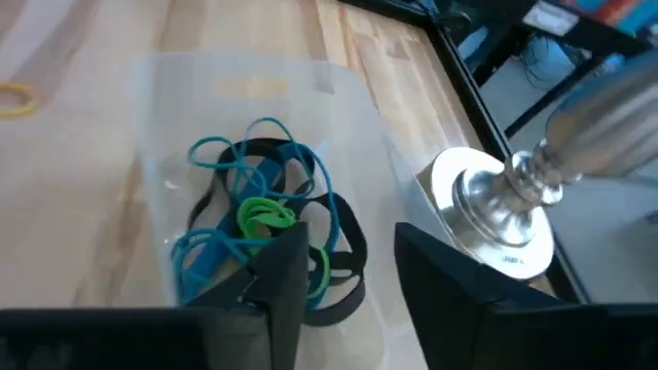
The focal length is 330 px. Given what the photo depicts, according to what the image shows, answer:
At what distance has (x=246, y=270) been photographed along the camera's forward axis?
0.230 feet

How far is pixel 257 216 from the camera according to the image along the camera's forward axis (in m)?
0.199

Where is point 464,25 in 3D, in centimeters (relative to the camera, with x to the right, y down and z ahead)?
(21.1, -24.3, 51.2)

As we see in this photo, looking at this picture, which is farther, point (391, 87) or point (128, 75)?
point (391, 87)

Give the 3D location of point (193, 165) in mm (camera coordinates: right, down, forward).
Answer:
(-95, -12, 238)

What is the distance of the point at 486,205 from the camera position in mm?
263

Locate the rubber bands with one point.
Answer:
(269,220)

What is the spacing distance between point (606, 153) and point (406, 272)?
18.3 cm

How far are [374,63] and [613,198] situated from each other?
266.3 centimetres

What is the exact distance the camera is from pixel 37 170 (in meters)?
0.197

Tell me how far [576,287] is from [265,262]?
0.329 metres

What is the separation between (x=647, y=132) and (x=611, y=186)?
2851mm

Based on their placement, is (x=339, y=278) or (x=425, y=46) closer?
(x=339, y=278)

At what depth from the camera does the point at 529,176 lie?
0.242 meters

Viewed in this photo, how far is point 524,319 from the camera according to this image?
0.169 ft

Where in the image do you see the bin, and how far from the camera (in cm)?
(186, 94), 27.3 cm

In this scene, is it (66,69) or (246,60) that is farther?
(246,60)

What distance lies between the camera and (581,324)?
0.041 meters

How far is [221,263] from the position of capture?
7.62 inches
